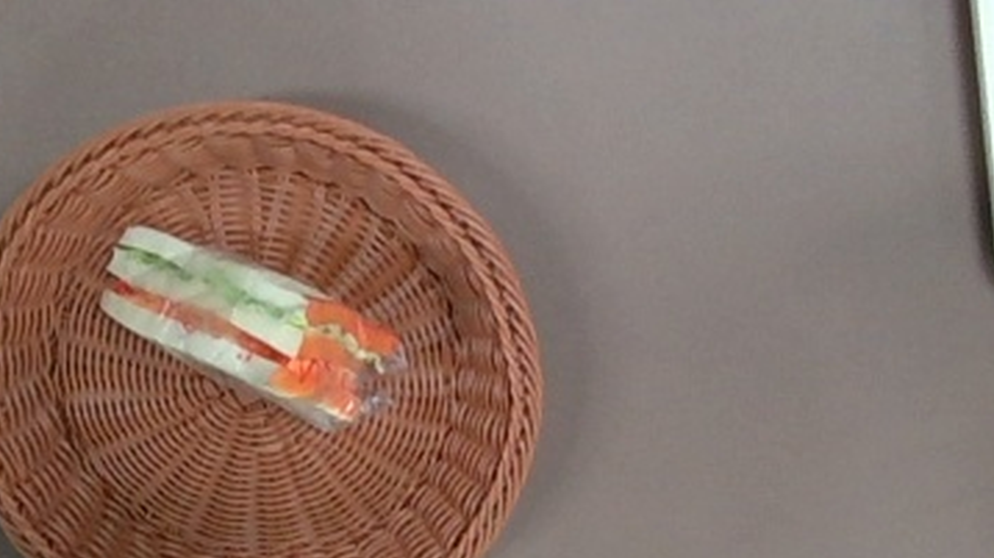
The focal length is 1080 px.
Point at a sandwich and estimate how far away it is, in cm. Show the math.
Location: (248, 320)
Opposite edges: (113, 255), (374, 386)
Apparent span = √((374 − 113)² + (386 − 255)²) = 292 px
True span ≈ 14.7 cm
Depth = focal length × true span ÷ apparent span = 1080 × 14.7 ÷ 292 = 54.4 cm
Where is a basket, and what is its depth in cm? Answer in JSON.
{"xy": [70, 473], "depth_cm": 57.2}
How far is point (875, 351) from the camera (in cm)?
57.6
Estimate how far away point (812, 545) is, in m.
0.60
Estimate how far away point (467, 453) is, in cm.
55.5
